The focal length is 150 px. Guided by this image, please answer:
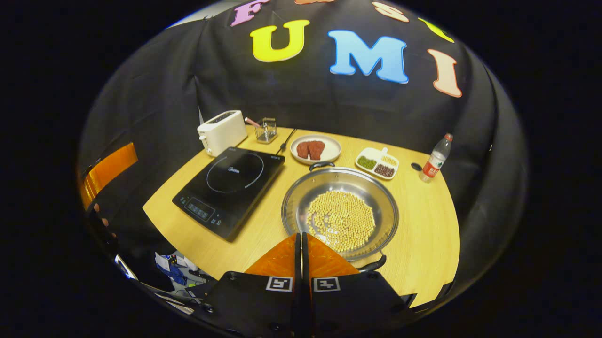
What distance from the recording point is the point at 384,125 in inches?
24.33

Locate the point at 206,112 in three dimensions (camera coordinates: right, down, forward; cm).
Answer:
(-61.5, -43.8, 75.9)

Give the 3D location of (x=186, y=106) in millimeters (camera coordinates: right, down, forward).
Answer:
(-763, -494, 683)

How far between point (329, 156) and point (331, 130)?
23.6 cm

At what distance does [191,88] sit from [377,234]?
1.208 meters

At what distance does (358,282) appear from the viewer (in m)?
0.058

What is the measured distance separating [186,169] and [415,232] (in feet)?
3.001

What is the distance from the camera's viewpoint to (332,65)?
0.493 meters

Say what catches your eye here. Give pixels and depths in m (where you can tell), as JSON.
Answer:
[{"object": "bottle", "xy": [435, 157]}, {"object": "pot", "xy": [340, 212], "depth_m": 0.392}, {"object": "counter", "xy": [423, 243]}]

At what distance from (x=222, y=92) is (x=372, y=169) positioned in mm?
931

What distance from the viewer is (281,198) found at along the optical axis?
431 millimetres

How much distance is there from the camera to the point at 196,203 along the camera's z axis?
334 millimetres

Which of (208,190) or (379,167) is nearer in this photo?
(208,190)

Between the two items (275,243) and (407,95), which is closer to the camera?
(275,243)

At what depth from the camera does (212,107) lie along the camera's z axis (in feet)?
2.446

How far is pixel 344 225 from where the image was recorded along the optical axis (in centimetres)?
35.9

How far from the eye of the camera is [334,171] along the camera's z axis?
0.422 meters

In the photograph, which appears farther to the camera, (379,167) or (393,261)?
(379,167)
